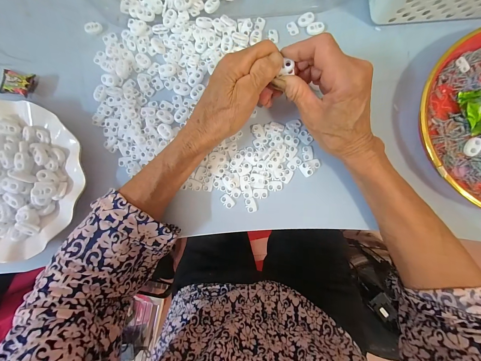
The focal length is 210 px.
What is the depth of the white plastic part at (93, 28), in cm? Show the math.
Edges: (83, 27), (102, 27)
Real size: about 2.5 cm
Size in the image = 102 - 83 = 19 px
Depth = focal length * real size / size in the image = 210 * 2.5 / 19 = 27.6 cm
